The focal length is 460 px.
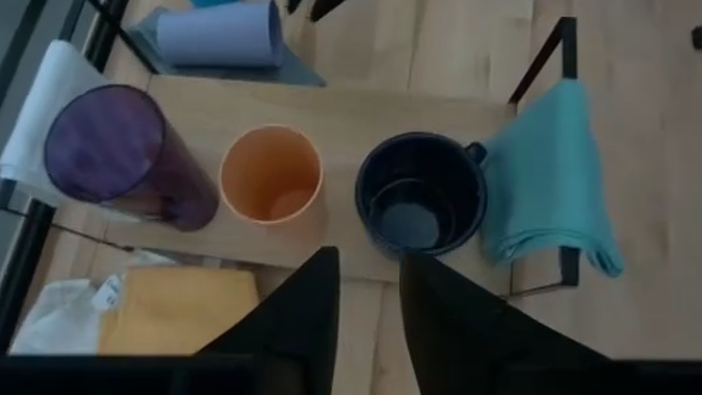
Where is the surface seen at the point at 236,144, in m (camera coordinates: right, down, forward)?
(-0.085, -0.039, 0.331)

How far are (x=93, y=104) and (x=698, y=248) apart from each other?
0.566 metres

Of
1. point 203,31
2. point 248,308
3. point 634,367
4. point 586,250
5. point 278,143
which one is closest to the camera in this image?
point 634,367

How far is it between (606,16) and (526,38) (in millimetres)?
101

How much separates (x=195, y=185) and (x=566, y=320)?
1.217ft

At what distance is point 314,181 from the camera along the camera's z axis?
403 mm

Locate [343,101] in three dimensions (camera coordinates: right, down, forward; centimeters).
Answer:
(-0.8, -10.2, 48.5)

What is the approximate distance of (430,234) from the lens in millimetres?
435

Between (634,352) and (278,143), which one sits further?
(634,352)

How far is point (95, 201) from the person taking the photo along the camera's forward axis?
12.38 inches

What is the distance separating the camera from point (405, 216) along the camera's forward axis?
44.2 cm

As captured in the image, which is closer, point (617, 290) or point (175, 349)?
point (175, 349)

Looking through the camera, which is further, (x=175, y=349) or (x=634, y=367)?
(x=175, y=349)

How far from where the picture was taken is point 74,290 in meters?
0.469

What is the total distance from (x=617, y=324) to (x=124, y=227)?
1.643 ft

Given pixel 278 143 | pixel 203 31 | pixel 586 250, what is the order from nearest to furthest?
1. pixel 586 250
2. pixel 278 143
3. pixel 203 31

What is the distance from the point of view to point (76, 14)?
37.2 cm

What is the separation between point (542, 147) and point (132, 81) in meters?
0.481

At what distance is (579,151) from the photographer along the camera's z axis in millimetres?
308

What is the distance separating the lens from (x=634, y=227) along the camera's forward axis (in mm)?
473

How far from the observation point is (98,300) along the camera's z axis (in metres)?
0.462

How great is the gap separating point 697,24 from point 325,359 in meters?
0.659

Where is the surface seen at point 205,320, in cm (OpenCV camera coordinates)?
(-13.4, 11.2, 41.0)
